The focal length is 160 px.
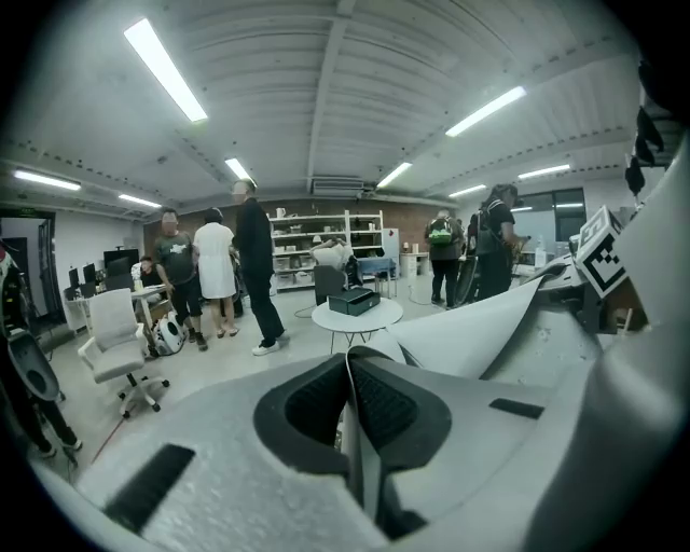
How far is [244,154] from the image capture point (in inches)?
88.98

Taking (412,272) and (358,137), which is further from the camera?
(412,272)

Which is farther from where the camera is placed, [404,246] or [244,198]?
[404,246]

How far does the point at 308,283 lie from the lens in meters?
4.064

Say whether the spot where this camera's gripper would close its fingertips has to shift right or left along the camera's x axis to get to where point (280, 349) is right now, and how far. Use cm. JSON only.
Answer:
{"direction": "left", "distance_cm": 70.7}

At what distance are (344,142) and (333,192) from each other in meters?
1.830

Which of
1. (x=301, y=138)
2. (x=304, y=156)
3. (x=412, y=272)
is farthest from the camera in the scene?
(x=412, y=272)

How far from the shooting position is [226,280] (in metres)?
1.788

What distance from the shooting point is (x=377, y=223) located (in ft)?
14.899

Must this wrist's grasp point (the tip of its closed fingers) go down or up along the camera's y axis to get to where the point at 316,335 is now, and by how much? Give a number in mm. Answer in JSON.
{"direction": "down", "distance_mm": 704}

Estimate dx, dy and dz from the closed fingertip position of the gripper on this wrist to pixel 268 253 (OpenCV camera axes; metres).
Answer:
(-0.728, -0.250, 1.352)

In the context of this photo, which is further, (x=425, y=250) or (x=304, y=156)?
(x=425, y=250)

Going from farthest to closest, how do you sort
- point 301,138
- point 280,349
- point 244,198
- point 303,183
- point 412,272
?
1. point 412,272
2. point 303,183
3. point 301,138
4. point 280,349
5. point 244,198

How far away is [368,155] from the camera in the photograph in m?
2.840

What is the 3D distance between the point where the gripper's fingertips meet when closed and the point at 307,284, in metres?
4.070

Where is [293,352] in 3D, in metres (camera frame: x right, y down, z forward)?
(-0.540, 0.825, 1.593)

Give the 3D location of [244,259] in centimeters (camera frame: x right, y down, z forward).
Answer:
(-89.6, -13.6, 131.7)

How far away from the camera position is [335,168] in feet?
11.014

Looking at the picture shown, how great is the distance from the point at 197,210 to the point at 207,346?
163.95 inches

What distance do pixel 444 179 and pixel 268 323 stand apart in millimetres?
5320

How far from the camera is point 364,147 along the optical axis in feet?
8.308

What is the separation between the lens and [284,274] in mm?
3953

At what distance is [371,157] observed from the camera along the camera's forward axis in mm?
2919

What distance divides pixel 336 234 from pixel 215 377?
150.90 inches

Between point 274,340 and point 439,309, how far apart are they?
2.375m

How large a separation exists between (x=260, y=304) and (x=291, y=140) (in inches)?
102.09

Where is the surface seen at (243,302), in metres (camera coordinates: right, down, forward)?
(-2.130, 0.587, 3.073)
